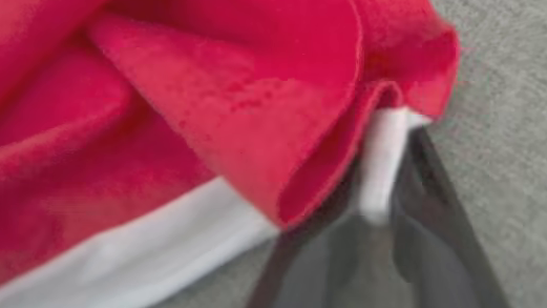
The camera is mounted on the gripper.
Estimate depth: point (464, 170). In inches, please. 3.4 inches
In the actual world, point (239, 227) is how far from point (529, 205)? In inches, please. 1.9 inches
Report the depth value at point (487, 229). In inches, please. 3.3 inches
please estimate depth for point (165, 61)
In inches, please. 3.4 inches
